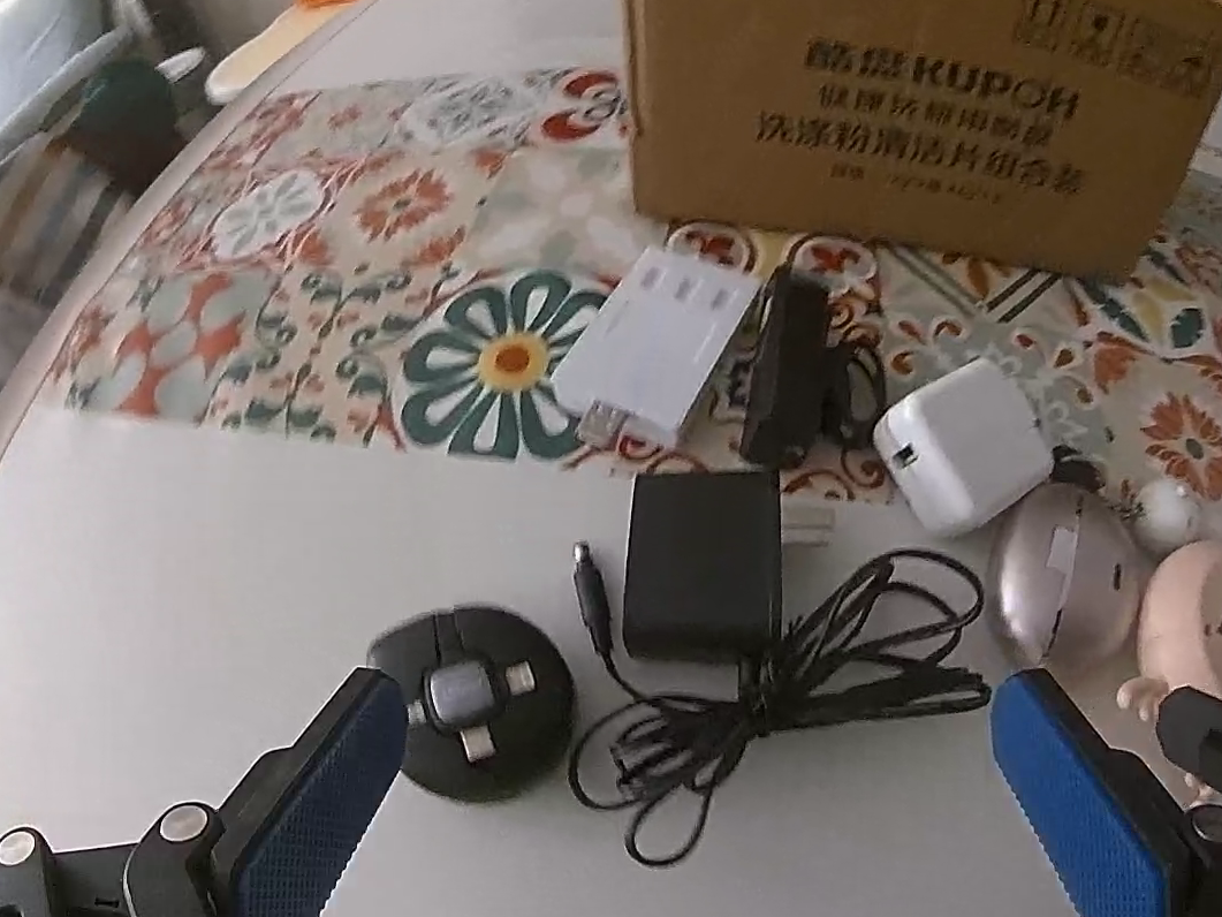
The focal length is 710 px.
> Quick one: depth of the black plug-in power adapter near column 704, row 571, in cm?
18.2 centimetres.
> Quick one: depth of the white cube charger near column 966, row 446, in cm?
19.6 centimetres.
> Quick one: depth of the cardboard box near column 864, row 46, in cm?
20.9 centimetres.
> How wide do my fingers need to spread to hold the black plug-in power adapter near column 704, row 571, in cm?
4.0 centimetres.
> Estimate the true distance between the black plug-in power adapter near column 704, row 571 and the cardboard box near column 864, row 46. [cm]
18.4 centimetres.
